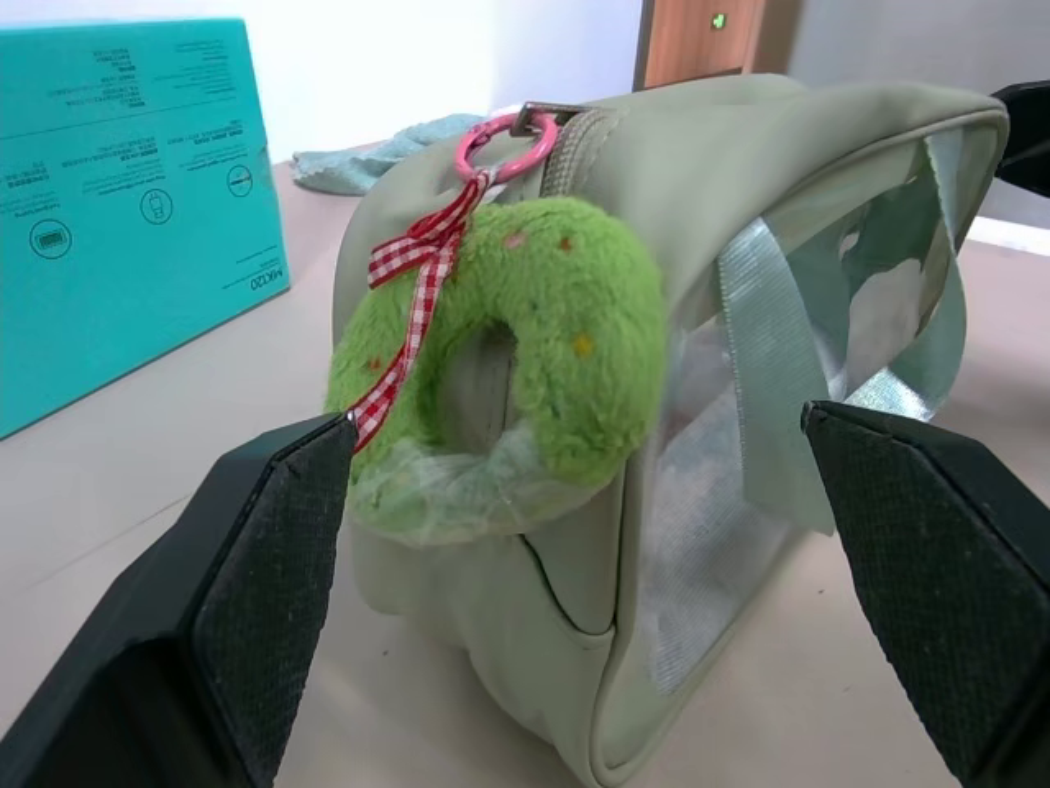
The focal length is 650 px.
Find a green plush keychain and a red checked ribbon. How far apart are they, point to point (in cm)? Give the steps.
Green plush keychain: pixel (552, 270), depth: about 11.2 cm
Red checked ribbon: pixel (429, 247), depth: about 12.9 cm
Difference in the image plane: about 2.5 cm
Depth difference = 12.9 - 11.2 = 1.7 cm
Distance = sqrt(difference in the image plane^2 + depth difference^2) = sqrt(2.5^2 + 1.7^2) = 3.0 cm
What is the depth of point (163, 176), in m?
0.326
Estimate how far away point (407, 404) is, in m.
0.130
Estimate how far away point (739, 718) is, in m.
0.192
